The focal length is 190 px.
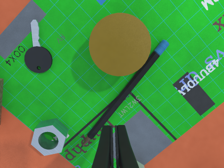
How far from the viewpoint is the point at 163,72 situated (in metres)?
0.199

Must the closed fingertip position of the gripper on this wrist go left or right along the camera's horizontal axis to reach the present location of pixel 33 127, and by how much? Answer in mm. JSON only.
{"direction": "left", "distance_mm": 88}

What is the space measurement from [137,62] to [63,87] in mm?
87

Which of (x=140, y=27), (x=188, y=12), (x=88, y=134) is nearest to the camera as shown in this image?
(x=140, y=27)

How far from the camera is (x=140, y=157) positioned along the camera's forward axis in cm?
22.5

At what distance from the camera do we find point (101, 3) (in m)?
0.181

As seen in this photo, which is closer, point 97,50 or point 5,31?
point 97,50

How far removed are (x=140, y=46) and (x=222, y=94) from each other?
117mm

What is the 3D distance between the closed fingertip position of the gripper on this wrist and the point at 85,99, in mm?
62

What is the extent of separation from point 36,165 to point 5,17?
0.164 m

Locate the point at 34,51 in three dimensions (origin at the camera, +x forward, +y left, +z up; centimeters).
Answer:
(18.8, 7.5, 3.1)

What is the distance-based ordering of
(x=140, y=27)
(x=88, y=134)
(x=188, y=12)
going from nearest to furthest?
(x=140, y=27), (x=188, y=12), (x=88, y=134)

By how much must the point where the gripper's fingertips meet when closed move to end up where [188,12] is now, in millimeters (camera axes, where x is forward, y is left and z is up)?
(28, -72, 109)

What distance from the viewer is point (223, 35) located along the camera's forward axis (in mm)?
191

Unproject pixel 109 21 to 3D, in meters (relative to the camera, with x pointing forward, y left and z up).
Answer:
(0.146, 0.002, 0.047)

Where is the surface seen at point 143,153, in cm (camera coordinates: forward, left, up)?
(22.3, -3.6, -8.0)

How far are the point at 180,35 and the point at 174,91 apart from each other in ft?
0.187

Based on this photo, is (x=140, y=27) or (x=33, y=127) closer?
(x=140, y=27)

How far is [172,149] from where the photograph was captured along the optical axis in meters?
0.224

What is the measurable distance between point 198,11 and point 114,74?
105 mm

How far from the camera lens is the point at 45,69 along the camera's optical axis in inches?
7.57

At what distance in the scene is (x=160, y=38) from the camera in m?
0.190

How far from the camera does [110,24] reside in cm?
14.7

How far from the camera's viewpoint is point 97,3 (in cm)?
18.1

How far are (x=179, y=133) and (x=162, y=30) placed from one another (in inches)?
4.53
